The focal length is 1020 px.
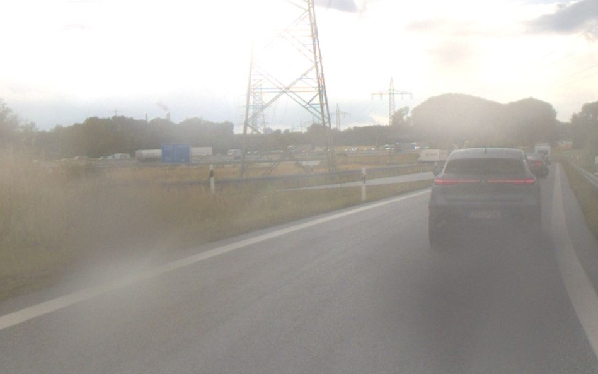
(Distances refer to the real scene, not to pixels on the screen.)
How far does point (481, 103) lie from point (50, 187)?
37.5ft

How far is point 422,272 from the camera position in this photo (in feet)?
41.8

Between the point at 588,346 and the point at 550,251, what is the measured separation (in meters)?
6.69

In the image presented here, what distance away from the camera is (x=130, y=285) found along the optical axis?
11.4m

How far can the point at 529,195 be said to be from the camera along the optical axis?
14.5 meters

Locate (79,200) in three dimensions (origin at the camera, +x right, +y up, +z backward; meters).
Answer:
(-4.59, -0.26, -22.06)

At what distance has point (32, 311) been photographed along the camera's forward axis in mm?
9664

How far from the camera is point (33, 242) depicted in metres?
18.0

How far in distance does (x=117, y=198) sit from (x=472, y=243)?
11.2 metres

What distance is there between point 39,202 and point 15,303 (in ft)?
36.2

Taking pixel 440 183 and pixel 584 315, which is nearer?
pixel 584 315

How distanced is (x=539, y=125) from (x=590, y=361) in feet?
24.6

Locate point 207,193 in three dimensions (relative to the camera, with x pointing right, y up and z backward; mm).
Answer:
(-2615, -160, -29611)

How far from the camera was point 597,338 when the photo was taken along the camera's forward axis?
817cm

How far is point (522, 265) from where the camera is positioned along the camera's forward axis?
14403 millimetres

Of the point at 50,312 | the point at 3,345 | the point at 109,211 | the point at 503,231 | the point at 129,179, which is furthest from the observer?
the point at 129,179

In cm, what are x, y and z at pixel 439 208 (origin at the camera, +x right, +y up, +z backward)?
(204, -30, -1470)

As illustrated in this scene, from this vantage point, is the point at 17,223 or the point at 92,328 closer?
the point at 92,328

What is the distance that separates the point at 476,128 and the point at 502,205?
114 cm

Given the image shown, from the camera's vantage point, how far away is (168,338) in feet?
27.1

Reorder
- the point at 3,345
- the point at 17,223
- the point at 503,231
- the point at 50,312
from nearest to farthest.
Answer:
the point at 3,345, the point at 50,312, the point at 503,231, the point at 17,223

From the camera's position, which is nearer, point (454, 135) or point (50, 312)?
point (50, 312)

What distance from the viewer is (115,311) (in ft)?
31.8
